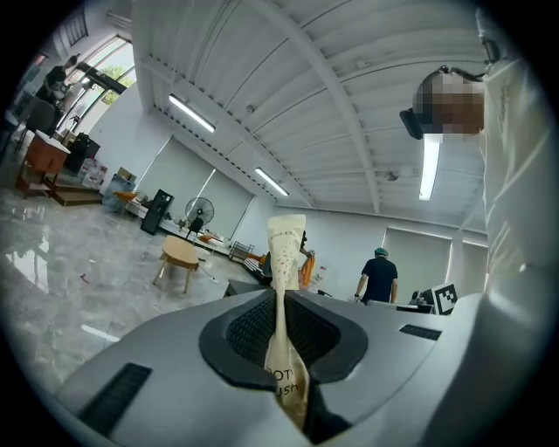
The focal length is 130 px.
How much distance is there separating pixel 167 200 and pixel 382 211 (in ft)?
17.335

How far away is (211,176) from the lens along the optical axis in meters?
4.163

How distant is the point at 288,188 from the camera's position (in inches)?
168.93

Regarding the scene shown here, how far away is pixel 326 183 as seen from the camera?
3148 millimetres

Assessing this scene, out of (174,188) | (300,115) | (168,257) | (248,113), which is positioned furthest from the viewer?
(174,188)

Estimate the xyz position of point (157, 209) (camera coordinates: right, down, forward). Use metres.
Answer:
(-2.978, -0.327, 2.526)

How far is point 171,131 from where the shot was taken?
9.399ft

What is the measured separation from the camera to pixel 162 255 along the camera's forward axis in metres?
1.996

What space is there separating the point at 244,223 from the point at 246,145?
298.5cm

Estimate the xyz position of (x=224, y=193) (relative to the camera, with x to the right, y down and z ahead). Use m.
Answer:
(-2.019, -1.114, 4.607)

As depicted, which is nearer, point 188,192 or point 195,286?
point 195,286

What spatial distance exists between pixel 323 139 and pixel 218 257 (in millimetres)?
4437

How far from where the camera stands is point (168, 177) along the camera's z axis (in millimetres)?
3210

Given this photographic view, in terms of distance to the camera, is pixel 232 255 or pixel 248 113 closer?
pixel 248 113

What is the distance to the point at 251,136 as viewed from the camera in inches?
100.49

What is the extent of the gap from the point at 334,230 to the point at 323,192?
1.144 metres

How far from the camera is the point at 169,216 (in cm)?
332.2
